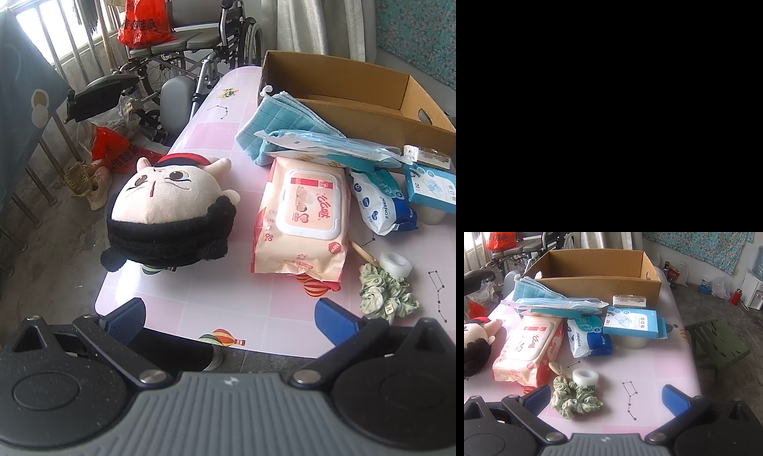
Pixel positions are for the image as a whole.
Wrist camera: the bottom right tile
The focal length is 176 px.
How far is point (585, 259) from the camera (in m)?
0.624
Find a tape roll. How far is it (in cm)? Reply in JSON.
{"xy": [585, 376], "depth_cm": 31.8}
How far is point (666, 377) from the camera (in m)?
0.350
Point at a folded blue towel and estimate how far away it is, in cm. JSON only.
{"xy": [533, 290], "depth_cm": 40.1}
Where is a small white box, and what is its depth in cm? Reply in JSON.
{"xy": [629, 301], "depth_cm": 38.4}
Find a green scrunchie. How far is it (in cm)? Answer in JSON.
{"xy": [575, 401], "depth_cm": 28.0}
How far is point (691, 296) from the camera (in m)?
1.558
